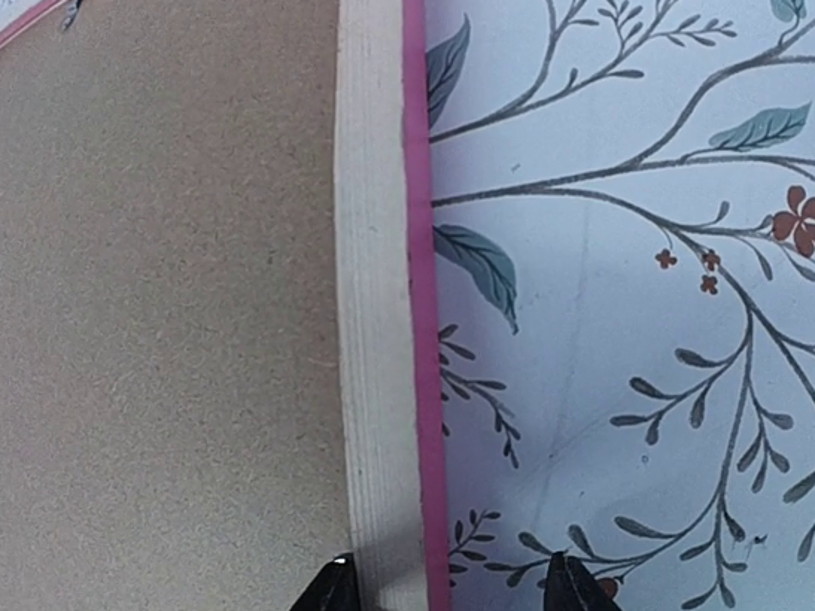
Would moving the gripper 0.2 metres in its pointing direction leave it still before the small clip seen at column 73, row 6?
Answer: no
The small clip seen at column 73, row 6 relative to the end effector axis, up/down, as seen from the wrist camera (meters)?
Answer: 0.143 metres up
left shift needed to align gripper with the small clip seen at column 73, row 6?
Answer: yes
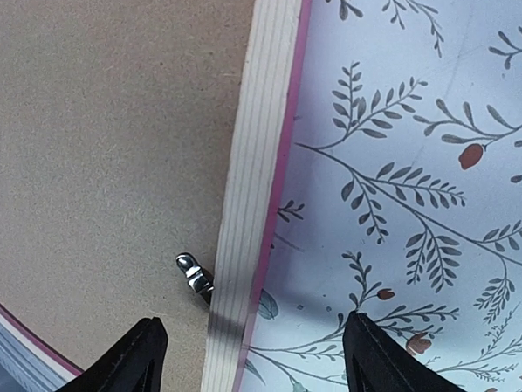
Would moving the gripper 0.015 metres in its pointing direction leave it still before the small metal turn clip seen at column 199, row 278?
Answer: yes
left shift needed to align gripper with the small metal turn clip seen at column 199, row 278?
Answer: yes
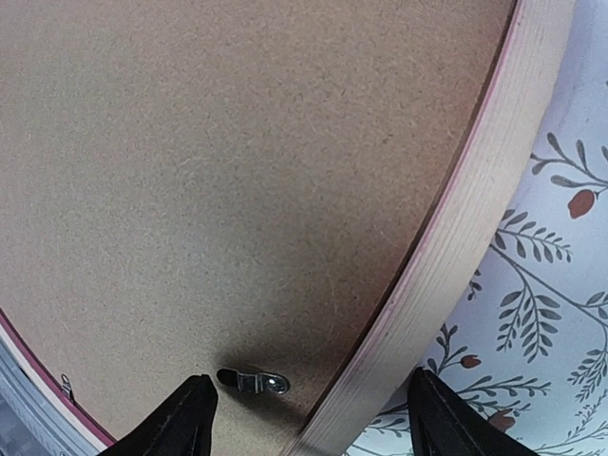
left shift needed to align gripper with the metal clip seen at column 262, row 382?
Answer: yes
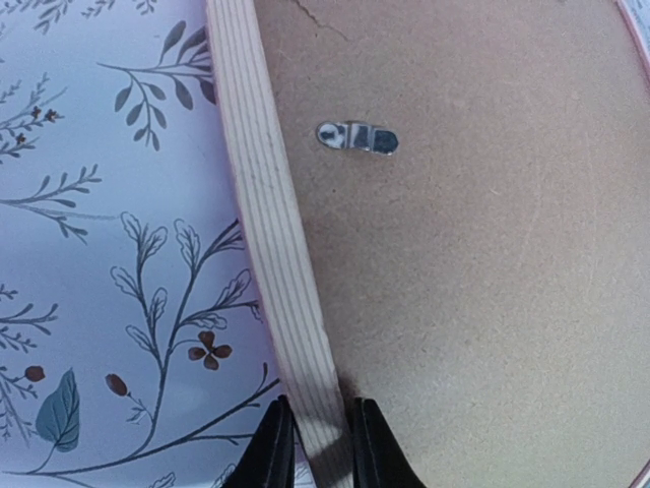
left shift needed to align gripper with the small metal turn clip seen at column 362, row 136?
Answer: no
